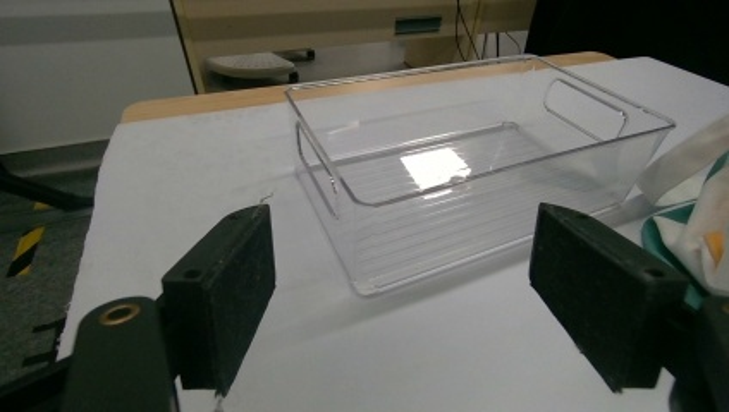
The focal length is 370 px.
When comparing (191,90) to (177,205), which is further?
(191,90)

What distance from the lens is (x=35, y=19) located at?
1.023 meters

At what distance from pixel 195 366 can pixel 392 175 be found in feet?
0.924

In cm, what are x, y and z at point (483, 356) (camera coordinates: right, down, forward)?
(6.7, 8.5, 21.0)

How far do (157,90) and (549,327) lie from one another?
139.5 centimetres

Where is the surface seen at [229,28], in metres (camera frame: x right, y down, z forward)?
(-0.468, -0.617, 1.283)

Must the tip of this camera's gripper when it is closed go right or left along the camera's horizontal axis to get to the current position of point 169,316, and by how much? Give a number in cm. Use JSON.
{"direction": "left", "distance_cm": 4.4}

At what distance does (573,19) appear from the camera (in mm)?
1265

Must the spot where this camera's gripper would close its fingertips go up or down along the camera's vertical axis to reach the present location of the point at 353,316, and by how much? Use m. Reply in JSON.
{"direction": "down", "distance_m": 0.060}

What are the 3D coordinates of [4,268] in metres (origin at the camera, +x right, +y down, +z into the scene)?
(-0.873, 0.151, 0.899)

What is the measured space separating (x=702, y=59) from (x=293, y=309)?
127.7 cm

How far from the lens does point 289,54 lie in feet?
6.876

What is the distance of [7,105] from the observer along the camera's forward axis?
110.9 centimetres

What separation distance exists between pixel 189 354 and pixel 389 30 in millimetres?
1613

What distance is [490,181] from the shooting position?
222 millimetres

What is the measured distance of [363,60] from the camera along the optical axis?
6.914ft

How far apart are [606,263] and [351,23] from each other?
1.535 m

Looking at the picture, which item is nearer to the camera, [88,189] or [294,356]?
[294,356]

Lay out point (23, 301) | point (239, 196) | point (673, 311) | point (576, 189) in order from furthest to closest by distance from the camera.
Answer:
point (23, 301) > point (239, 196) > point (576, 189) > point (673, 311)

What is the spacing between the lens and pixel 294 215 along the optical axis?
293 millimetres

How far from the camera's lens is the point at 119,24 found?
1.108 meters

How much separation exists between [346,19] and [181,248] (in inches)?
53.89

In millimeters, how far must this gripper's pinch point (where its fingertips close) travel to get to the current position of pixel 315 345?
127

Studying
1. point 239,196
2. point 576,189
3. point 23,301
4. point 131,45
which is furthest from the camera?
point 131,45

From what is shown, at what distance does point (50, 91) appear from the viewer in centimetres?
113.1

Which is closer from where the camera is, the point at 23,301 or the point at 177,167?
the point at 177,167

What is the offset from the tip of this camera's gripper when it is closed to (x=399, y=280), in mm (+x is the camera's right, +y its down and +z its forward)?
(14, 42, 135)
